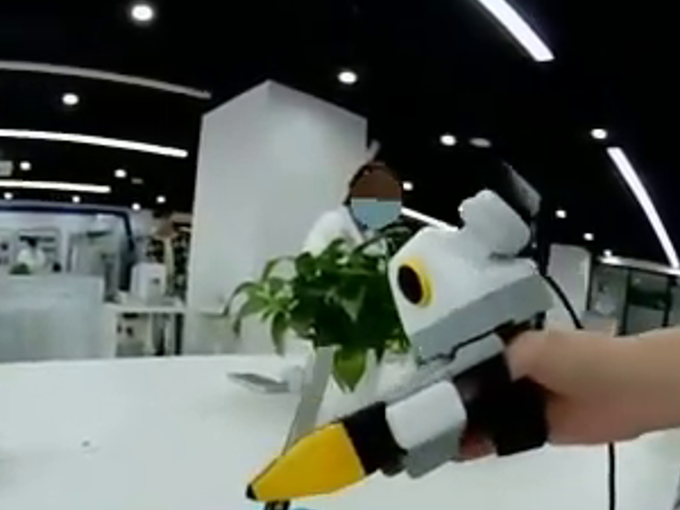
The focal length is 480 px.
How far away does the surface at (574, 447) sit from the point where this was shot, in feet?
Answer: 2.6 feet
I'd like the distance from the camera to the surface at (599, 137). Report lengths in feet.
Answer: 11.6 feet
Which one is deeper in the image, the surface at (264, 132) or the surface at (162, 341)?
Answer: The surface at (162, 341)
